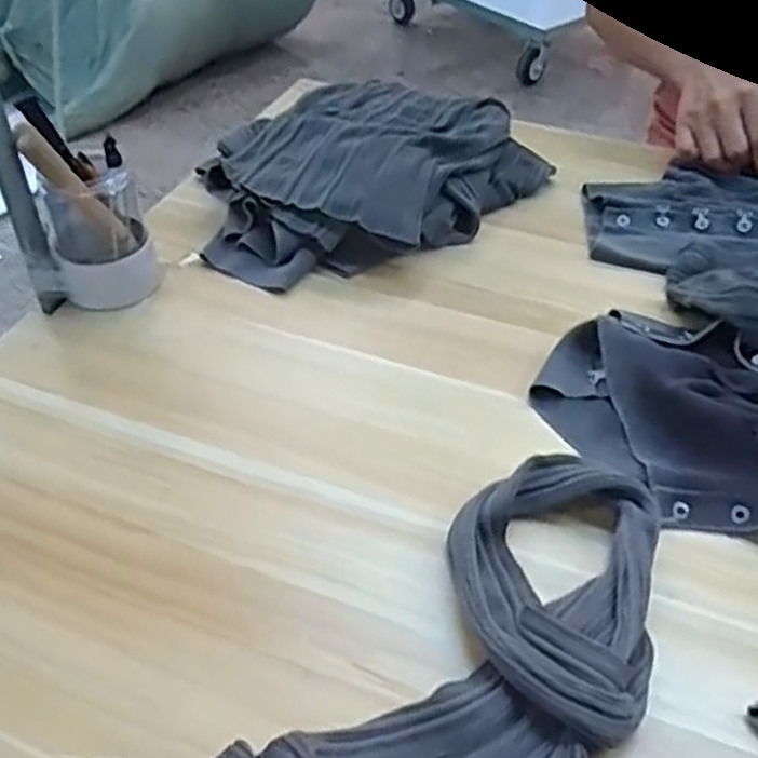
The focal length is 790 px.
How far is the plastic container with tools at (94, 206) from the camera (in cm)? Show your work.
Endpoints: (32, 97), (100, 310)
Actual size: about 18.6 cm
Size in the image = sqrt((100 - 32)^2 + (310 - 97)^2) = 224 px
Depth = focal length * actual size / size in the image = 790 * 18.6 / 224 = 65.6 cm
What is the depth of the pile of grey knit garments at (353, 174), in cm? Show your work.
Endpoints: (201, 257), (546, 162)
Actual size: about 35.2 cm
Size in the image = sqrt((546 - 201)^2 + (257 - 162)^2) = 358 px
Depth = focal length * actual size / size in the image = 790 * 35.2 / 358 = 77.7 cm
